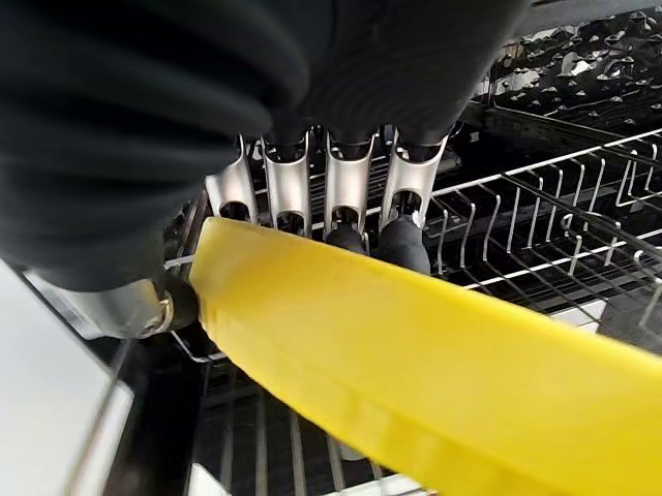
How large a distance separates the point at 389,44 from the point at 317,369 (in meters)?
0.063

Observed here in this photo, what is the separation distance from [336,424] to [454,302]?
0.118 feet

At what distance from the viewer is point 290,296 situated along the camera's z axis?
0.079 meters

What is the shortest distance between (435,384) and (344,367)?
18 mm

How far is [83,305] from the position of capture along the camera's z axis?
73 millimetres

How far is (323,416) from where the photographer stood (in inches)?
2.85

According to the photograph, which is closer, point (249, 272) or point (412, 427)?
point (412, 427)

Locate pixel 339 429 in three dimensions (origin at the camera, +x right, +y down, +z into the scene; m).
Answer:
(0.005, 0.035, 0.070)

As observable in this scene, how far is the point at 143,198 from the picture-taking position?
5.5 cm

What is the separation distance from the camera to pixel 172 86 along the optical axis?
0.144ft

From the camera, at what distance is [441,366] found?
0.063m

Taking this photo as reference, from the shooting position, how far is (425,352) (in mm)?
64

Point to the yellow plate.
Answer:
(413, 381)

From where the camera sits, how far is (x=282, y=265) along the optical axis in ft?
0.267

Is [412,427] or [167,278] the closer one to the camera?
[412,427]

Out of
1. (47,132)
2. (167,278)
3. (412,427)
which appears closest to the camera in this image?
(47,132)

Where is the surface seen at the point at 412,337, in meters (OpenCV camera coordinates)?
(0.019, 0.015, 0.066)

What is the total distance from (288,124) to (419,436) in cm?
7.6
